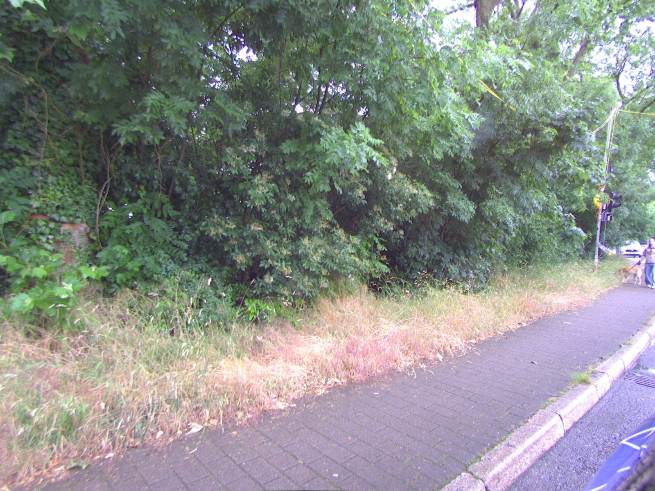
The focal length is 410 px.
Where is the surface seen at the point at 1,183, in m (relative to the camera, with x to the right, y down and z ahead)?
(-2.79, -0.51, 3.35)

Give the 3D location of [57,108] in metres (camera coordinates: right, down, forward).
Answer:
(-2.38, -1.16, 3.45)

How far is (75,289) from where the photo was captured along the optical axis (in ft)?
10.5

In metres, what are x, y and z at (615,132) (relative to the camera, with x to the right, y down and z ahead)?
(10.64, -4.03, 15.55)

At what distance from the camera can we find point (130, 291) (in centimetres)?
422

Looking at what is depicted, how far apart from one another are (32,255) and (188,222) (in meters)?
1.64

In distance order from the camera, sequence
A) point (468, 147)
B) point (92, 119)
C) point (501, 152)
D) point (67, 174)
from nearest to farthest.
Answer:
point (92, 119) < point (67, 174) < point (468, 147) < point (501, 152)

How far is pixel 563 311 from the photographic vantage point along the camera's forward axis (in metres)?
8.15

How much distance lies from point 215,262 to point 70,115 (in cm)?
213

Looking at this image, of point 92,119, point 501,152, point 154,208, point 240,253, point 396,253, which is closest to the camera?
point 92,119

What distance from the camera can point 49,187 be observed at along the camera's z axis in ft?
12.4

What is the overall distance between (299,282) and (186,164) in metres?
1.91

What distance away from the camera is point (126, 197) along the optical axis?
4.46m

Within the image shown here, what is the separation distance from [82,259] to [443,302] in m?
4.88

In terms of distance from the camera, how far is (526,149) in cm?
730

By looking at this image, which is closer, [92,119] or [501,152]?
[92,119]

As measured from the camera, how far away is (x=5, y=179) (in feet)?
11.1

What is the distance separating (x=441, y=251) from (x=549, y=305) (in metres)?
2.27

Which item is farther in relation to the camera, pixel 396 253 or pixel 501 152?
pixel 396 253

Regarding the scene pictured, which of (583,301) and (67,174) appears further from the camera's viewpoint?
(583,301)

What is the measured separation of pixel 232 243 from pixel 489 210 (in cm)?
437

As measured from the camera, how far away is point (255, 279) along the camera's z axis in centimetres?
489

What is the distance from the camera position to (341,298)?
6299mm
